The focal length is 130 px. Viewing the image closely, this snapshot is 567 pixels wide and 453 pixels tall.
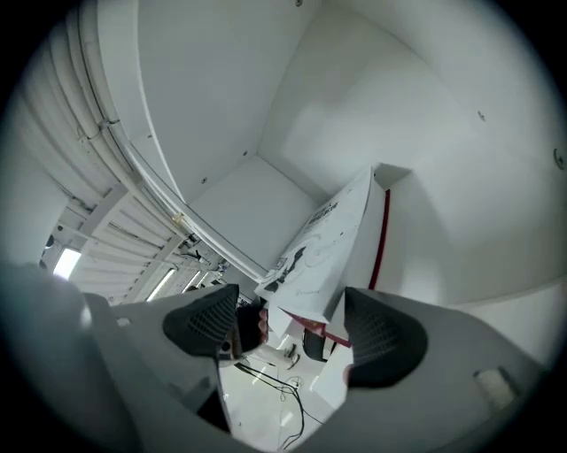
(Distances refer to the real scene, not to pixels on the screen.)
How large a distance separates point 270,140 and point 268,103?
0.09 meters

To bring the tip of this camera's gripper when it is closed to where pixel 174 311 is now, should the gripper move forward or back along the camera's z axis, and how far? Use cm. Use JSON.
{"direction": "back", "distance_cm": 6.5}

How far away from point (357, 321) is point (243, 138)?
13.25 inches

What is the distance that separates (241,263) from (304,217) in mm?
192

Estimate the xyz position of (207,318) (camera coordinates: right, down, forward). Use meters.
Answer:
(-0.041, 0.049, 0.055)

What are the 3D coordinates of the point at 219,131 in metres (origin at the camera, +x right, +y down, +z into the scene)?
(-0.112, -0.152, 0.184)

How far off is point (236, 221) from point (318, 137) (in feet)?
0.81

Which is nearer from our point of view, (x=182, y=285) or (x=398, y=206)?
(x=398, y=206)

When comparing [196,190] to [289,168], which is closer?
[196,190]

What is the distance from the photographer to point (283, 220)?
1.058 feet

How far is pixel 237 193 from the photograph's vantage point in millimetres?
300

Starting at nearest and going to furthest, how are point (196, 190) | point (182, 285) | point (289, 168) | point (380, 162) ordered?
point (380, 162) → point (196, 190) → point (289, 168) → point (182, 285)

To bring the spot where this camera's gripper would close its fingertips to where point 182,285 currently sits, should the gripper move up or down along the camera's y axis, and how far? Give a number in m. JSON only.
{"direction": "down", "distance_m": 1.749}

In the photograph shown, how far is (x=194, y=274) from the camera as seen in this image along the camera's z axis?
11.144ft

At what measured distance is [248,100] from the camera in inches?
6.94

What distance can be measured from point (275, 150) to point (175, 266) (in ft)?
12.52

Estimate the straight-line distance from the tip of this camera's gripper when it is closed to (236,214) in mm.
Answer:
217

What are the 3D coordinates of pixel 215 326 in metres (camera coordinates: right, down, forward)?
(-0.041, 0.059, 0.061)

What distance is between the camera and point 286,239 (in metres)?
0.31

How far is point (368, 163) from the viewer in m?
0.23

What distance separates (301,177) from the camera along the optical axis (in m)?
0.35

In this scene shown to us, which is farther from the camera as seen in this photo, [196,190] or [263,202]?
[263,202]

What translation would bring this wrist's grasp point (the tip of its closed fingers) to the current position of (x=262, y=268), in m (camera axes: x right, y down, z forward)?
(-0.043, 0.041, 0.162)

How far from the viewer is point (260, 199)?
1.046 ft

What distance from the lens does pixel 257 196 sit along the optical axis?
1.041ft

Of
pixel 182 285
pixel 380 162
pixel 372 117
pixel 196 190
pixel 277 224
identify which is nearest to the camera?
pixel 372 117

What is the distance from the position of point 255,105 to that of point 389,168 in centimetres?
28.1
